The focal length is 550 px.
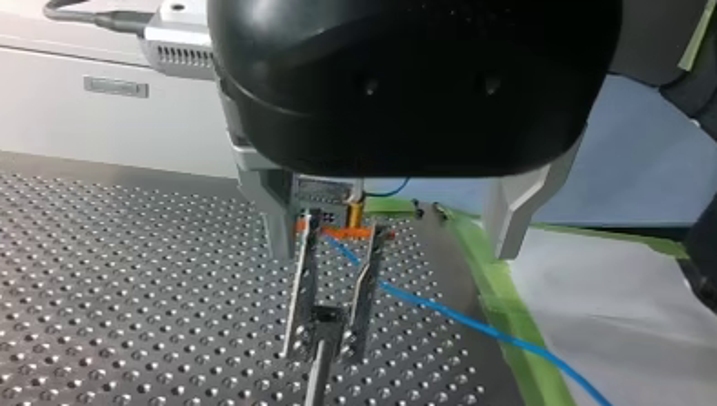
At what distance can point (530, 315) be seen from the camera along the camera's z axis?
49.1cm

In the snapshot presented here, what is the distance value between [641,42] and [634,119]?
20.6 cm

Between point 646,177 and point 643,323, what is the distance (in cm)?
37.0

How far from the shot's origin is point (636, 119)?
99.4 centimetres

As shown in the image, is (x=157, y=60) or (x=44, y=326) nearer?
(x=157, y=60)

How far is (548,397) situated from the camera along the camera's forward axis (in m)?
0.391

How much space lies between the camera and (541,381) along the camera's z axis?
40.7 cm

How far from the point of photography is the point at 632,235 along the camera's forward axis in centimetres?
75.7

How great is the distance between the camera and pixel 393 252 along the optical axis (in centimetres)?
56.3

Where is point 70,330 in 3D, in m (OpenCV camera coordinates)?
(-0.193, 0.086, 0.369)

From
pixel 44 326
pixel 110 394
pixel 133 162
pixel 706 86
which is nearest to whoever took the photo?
pixel 110 394

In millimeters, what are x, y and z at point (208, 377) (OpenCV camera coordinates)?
(-96, 111, 350)

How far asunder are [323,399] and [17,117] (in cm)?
106.5

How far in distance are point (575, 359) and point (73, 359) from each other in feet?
1.214

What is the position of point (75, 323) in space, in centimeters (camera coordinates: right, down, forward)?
(-19.6, 8.3, 38.0)

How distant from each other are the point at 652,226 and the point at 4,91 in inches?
44.09

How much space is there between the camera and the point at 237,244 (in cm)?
51.8

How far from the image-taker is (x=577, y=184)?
81.6 centimetres

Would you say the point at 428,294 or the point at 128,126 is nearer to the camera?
the point at 428,294

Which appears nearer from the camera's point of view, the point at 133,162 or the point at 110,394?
the point at 110,394

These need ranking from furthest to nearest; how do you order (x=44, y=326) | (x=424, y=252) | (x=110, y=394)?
(x=424, y=252)
(x=44, y=326)
(x=110, y=394)

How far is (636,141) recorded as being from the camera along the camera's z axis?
0.928 m

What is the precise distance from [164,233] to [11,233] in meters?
0.123
